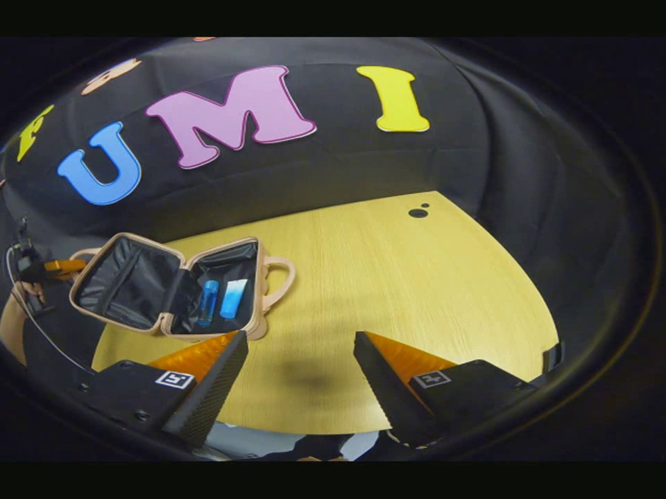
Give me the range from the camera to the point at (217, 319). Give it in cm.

Depth: 39.8 centimeters.

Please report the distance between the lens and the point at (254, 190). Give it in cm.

55.8 centimeters.

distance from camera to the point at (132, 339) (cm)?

I'd estimate 37.4 centimeters.

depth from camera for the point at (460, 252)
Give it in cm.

About 44.9 centimeters from the camera.

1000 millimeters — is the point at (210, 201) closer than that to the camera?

Yep.

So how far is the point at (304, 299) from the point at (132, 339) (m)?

~0.543 meters

